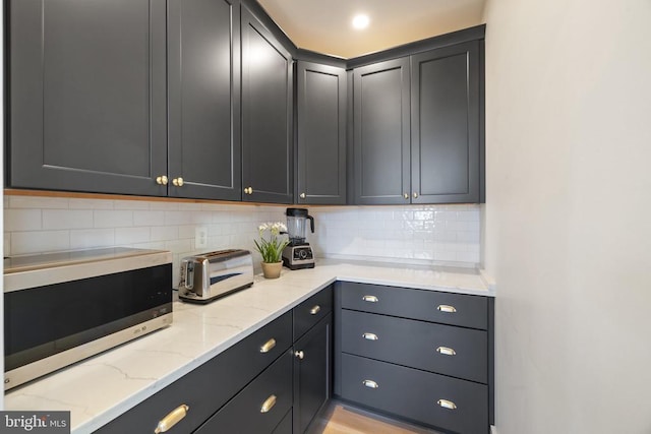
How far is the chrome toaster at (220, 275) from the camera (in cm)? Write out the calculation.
Endpoints: (179, 281), (254, 270)
True size: about 36.1 cm
Size in the image = sqrt((254 - 179)^2 + (281 - 270)^2) = 76 px
Focal length: about 260 px
Depth = focal length * true size / size in the image = 260 * 36.1 / 76 = 123.5 cm
